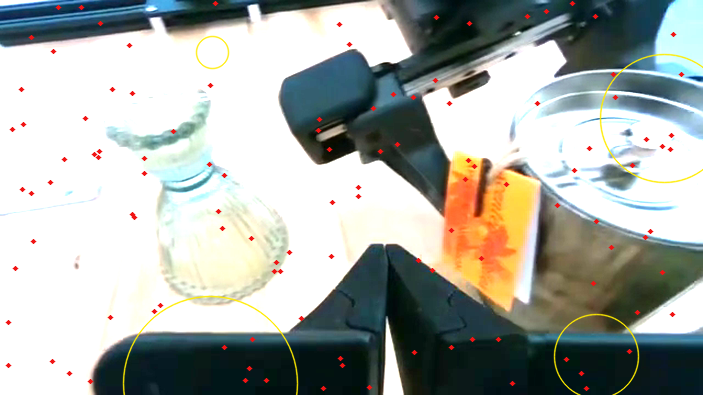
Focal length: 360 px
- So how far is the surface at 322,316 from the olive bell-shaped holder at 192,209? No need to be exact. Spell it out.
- One hundred twenty-three millimetres
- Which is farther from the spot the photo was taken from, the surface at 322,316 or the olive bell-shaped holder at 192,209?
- The olive bell-shaped holder at 192,209
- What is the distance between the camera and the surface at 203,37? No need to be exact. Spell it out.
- Four hundred eleven millimetres
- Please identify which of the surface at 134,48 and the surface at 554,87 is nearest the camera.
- The surface at 554,87
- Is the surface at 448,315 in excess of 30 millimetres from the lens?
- Yep
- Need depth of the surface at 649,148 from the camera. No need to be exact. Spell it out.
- One hundred nine millimetres
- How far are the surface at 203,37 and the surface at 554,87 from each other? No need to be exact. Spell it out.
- Four hundred three millimetres
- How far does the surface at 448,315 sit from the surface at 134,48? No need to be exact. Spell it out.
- Four hundred seventy millimetres
